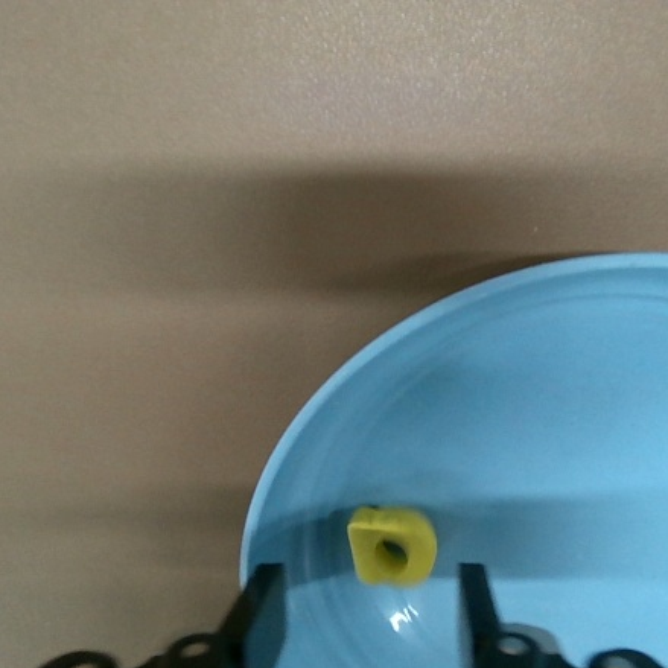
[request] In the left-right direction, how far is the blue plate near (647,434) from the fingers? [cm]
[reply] right 7.8
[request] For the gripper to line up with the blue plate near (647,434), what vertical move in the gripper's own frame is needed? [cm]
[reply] up 4.5
